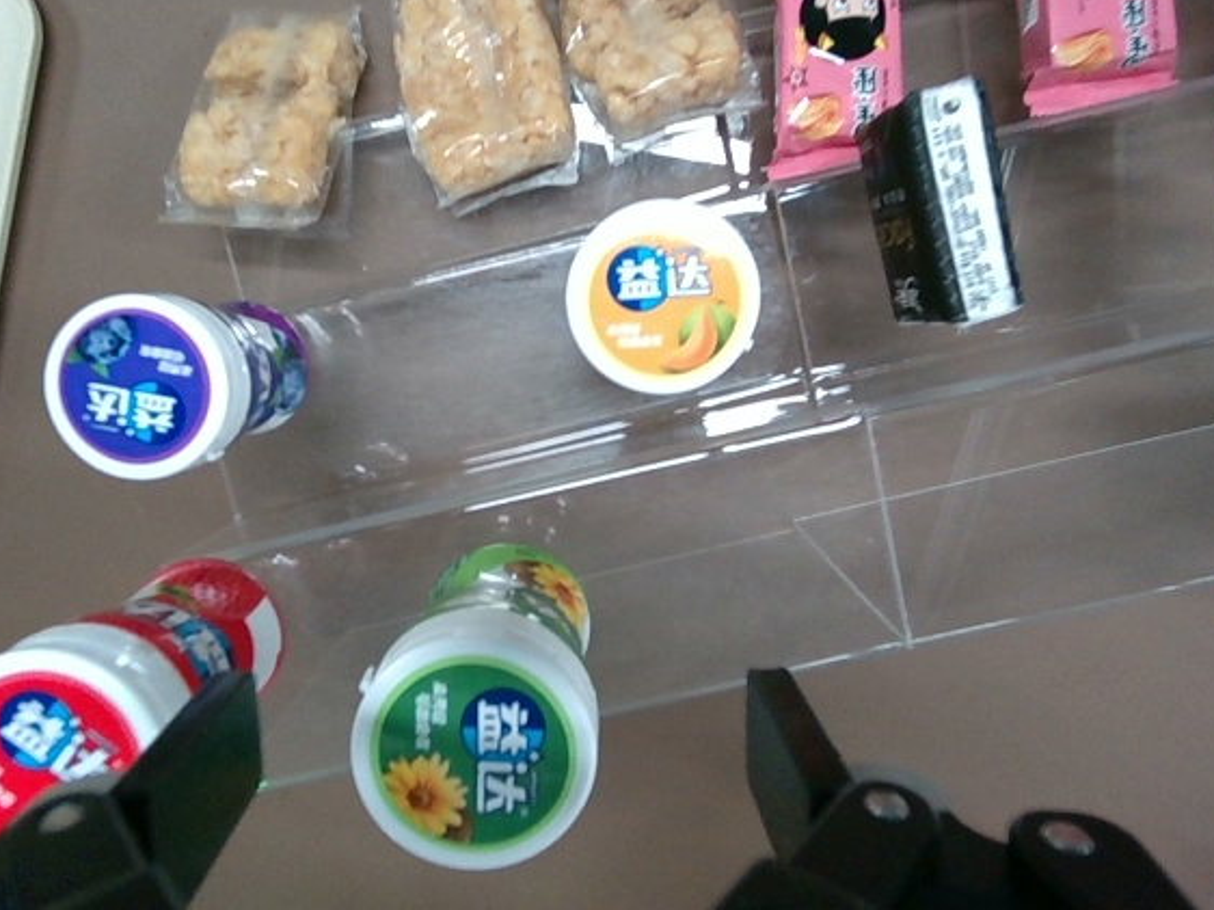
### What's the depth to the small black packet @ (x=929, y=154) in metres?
0.255 meters

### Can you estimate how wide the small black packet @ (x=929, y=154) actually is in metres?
0.044 meters

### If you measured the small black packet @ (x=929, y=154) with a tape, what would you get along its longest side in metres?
0.072 meters

